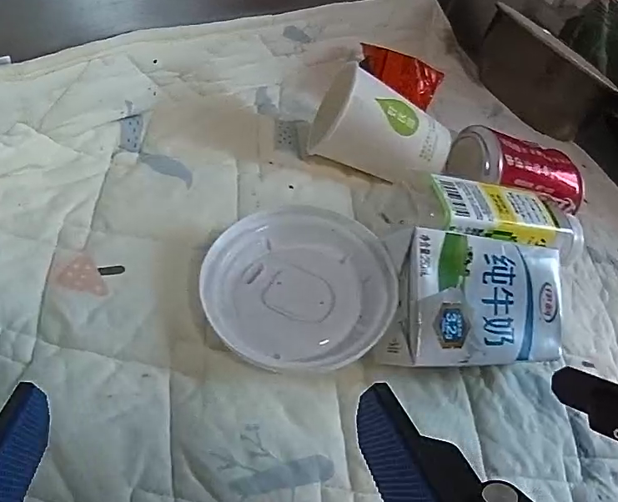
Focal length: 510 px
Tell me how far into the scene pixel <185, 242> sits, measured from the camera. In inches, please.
Roughly 10.7 inches.

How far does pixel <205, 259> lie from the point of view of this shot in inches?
Roughly 10.6 inches.

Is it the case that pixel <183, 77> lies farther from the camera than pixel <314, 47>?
No.

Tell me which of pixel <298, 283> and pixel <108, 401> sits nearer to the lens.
Pixel <108, 401>.

